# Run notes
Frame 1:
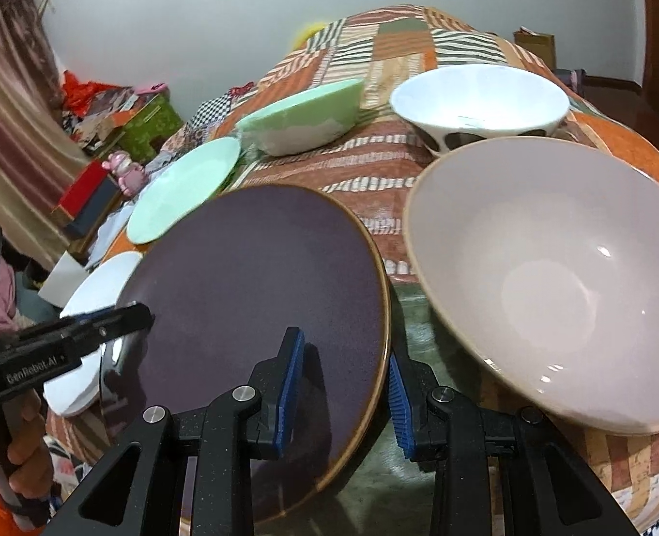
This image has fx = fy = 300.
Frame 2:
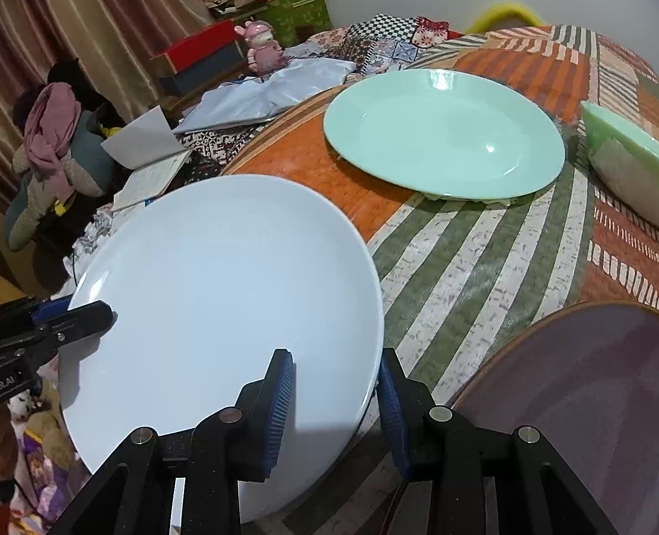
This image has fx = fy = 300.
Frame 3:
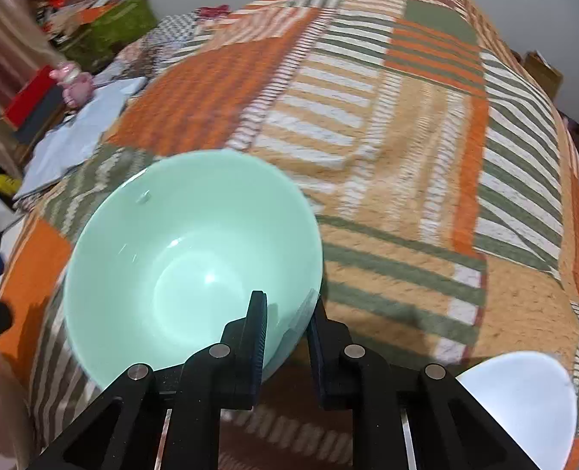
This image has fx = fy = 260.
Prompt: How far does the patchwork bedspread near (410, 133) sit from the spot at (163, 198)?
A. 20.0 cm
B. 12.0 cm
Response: A

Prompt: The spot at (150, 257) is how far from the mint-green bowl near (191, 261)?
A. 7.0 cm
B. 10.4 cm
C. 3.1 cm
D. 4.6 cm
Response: C

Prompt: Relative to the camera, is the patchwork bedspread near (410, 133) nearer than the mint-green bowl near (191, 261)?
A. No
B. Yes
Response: A

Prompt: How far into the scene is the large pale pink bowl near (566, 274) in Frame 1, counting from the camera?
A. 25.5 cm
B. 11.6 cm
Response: B

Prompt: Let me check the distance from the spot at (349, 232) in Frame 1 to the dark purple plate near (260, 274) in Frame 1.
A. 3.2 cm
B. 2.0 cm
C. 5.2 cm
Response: C

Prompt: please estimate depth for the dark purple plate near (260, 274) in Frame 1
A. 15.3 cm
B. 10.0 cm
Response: A

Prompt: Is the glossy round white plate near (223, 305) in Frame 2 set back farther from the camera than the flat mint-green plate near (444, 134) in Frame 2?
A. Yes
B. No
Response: B

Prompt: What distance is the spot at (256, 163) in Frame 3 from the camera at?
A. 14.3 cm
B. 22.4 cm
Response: A

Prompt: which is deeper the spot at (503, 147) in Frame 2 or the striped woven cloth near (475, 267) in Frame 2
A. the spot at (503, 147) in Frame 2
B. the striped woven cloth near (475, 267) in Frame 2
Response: A

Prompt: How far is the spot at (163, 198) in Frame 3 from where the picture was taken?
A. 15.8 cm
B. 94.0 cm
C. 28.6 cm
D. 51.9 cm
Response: A

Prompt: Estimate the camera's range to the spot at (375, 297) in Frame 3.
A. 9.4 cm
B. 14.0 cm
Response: B

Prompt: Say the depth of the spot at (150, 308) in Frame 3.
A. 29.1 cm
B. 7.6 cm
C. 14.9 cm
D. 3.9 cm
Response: C

